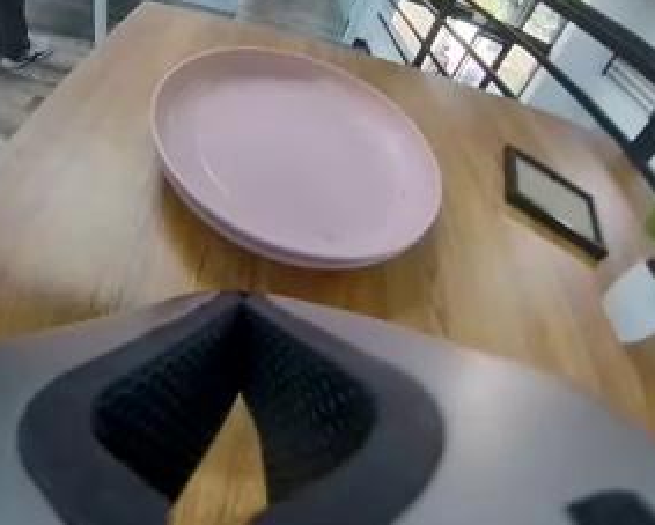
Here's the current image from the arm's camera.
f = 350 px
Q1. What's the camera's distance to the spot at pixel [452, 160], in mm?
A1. 400mm

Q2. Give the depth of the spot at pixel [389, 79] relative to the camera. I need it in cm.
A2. 45.8cm

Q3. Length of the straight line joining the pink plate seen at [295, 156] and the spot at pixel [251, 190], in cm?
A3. 6.2cm

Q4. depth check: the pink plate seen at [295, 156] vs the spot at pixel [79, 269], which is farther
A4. The pink plate seen at [295, 156]

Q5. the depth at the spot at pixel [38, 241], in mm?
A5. 182mm

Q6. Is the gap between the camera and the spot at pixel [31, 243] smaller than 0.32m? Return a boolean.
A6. True

